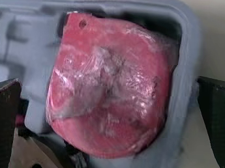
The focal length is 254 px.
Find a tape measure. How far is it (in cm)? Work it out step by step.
Pixel: (110, 84)
Opposite edges: (95, 156), (123, 20)
Size in pixels = √((123 − 95)² + (156 − 20)²) = 139 px
Physical size ≈ 5.5 cm
Distance from the camera = focal length × physical size ÷ size in pixels = 254 × 5.5 ÷ 139 = 10.1 cm
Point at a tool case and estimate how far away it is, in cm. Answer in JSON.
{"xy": [70, 8], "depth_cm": 12.5}
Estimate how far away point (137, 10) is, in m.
0.10
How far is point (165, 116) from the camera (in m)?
0.09
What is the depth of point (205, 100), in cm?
9.3
